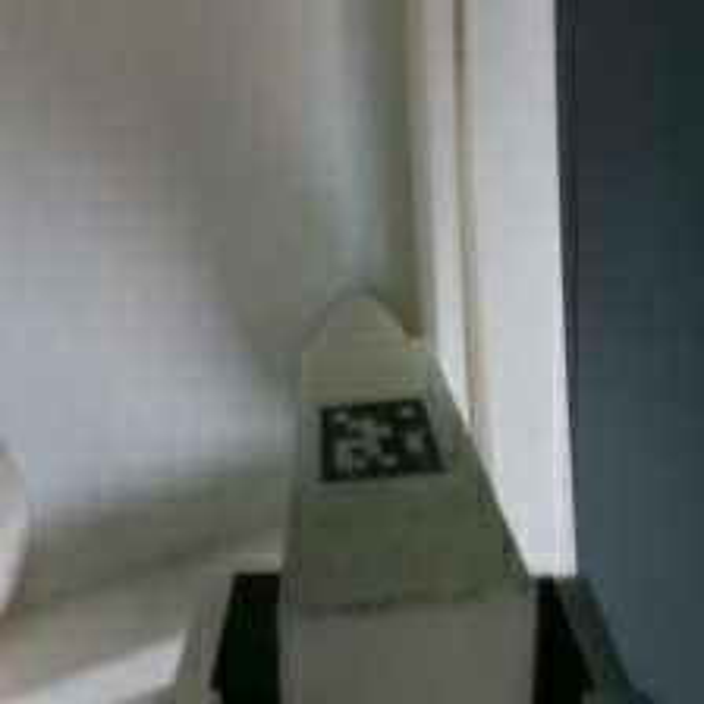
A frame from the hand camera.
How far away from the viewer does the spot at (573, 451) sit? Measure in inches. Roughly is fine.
about 6in
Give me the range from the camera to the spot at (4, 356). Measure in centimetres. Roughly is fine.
about 14cm
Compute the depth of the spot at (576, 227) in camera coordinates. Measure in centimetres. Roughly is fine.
about 15cm
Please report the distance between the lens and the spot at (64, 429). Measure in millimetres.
about 142mm
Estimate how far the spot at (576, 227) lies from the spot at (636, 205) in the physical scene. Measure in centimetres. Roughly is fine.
about 2cm
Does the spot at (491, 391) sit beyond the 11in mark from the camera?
no
